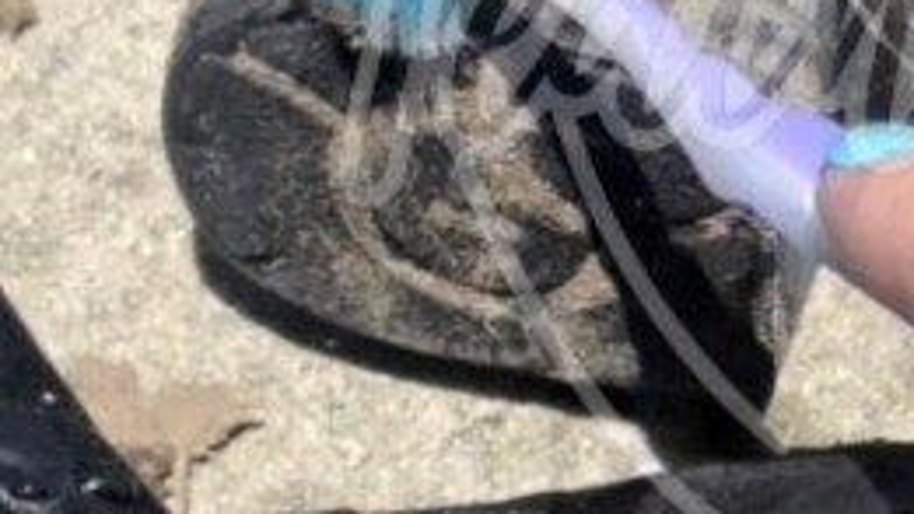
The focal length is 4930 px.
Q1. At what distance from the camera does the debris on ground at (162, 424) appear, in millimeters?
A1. Its depth is about 761 mm.

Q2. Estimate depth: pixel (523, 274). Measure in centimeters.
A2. Estimated at 72 cm.

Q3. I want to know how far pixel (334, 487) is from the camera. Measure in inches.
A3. It's roughly 30 in from the lens.

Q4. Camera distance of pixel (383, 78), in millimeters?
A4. I'd estimate 695 mm.

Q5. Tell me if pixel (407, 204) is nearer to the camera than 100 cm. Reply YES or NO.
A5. YES

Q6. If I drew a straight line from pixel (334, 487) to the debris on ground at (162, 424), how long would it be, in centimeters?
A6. Around 3 cm.

